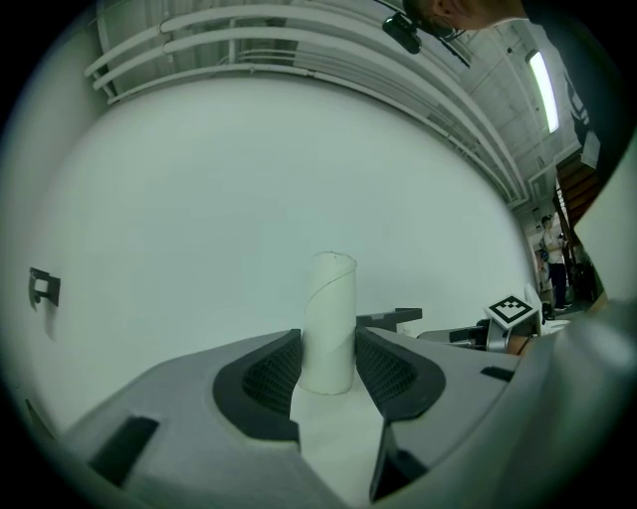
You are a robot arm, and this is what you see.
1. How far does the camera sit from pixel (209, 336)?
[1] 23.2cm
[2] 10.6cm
[1] 23.2cm
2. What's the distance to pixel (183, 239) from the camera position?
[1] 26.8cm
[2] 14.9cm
[1] 26.8cm
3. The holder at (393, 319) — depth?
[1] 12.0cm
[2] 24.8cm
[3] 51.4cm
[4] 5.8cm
[2] 24.8cm
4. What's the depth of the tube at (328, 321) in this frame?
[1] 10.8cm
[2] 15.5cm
[1] 10.8cm
